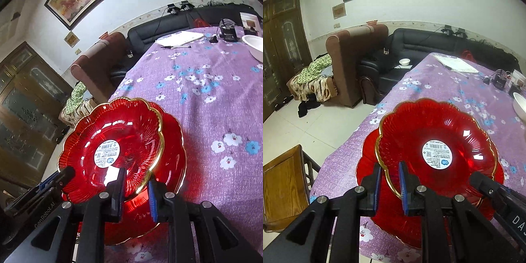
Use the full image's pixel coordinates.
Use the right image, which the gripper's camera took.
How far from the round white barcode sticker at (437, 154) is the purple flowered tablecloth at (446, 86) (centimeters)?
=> approx 27.0 centimeters
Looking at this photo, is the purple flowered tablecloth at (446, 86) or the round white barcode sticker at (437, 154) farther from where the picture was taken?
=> It would be the purple flowered tablecloth.
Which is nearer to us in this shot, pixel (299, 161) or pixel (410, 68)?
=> Pixel (299, 161), by the look of it.
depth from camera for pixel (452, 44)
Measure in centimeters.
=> Approximately 107.6 centimeters.
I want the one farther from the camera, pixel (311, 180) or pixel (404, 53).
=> That would be pixel (404, 53).
